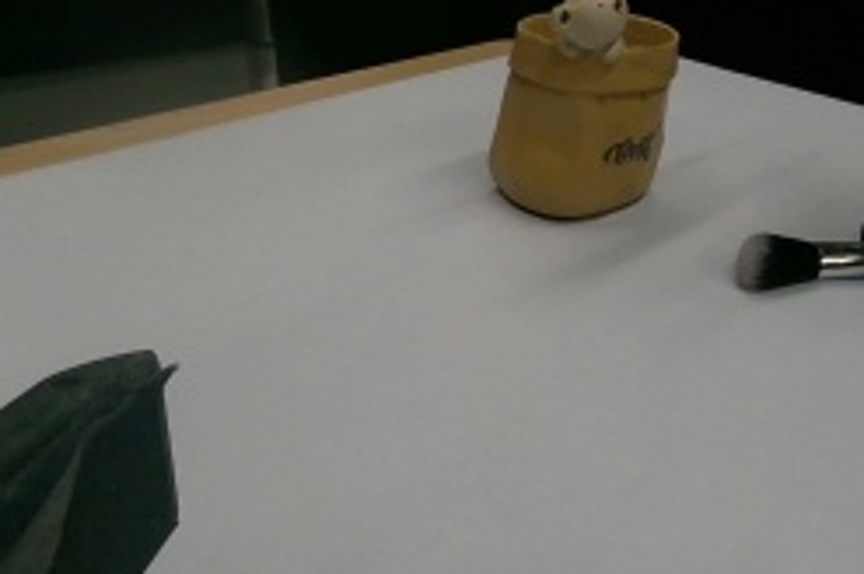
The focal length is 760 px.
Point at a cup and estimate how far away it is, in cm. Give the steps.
Position in the image: (582, 120)
Edges: (504, 98), (662, 131)
Size in the image = √((662 − 504)² + (131 − 98)²) = 161 px
Actual size ≈ 7.5 cm
Distance = focal length × actual size ÷ size in the image = 760 × 7.5 ÷ 161 = 35.4 cm
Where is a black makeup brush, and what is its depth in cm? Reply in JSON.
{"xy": [781, 264], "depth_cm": 30.9}
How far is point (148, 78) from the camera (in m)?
1.645
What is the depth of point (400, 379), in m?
0.259
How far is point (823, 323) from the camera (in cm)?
29.7
